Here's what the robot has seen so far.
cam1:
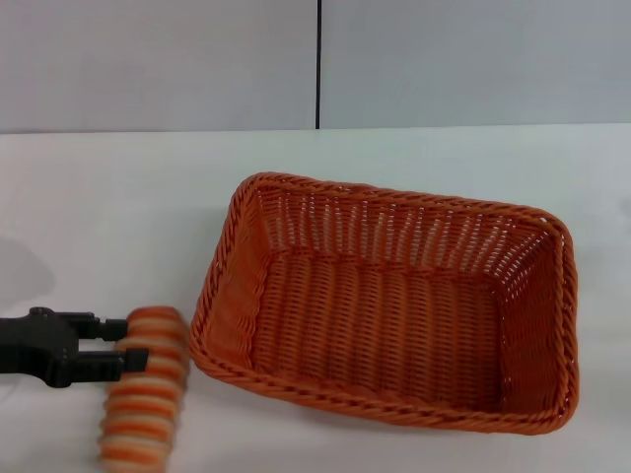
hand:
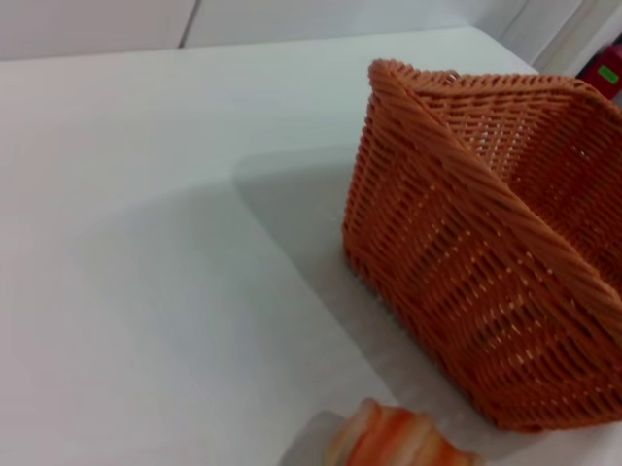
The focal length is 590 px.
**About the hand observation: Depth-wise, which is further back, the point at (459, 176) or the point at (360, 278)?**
The point at (360, 278).

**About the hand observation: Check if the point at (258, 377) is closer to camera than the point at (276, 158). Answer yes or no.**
Yes.

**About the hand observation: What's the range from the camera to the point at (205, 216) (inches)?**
Approximately 11.6 in.

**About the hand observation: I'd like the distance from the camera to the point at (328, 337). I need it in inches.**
Approximately 10.7 in.

